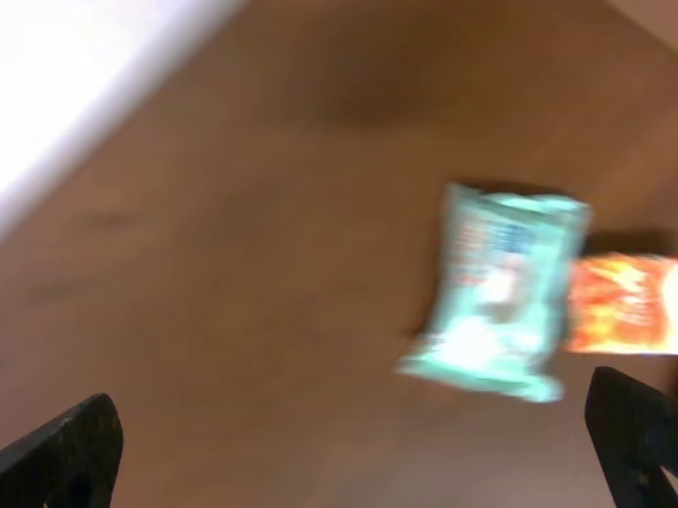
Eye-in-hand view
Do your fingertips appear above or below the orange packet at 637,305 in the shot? Below
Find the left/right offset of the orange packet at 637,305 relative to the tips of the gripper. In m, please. Right 0.181 m
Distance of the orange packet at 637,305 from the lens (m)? 0.276 m
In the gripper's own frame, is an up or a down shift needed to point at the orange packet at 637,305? Down
